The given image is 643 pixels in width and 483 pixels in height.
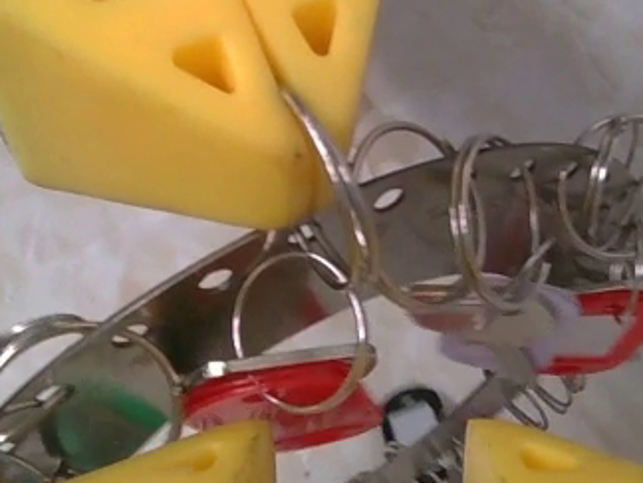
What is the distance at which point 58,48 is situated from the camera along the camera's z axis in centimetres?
7.1

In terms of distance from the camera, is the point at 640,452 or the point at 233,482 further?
the point at 640,452

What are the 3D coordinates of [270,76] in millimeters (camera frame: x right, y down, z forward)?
(-5, -16, 75)

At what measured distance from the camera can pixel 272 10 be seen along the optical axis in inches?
3.01

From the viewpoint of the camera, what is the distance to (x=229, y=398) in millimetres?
131

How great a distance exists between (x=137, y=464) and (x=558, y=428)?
0.22 m

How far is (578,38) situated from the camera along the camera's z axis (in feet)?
1.12

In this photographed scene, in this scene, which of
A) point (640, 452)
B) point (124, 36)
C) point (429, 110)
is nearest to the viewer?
point (124, 36)

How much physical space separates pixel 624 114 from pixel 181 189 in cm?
28.1

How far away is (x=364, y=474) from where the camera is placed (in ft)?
0.84

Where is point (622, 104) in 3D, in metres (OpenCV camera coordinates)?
(0.129, -0.059, 0.324)

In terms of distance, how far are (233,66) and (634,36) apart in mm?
314

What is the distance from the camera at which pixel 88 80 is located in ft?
0.24

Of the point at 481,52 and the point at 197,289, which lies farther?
the point at 481,52

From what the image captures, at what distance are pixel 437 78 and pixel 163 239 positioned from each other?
134mm

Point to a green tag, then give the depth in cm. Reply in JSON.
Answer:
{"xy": [100, 418], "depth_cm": 13.2}

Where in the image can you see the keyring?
(417, 199)

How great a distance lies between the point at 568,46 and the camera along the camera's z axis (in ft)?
1.11

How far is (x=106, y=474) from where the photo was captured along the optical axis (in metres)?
0.08
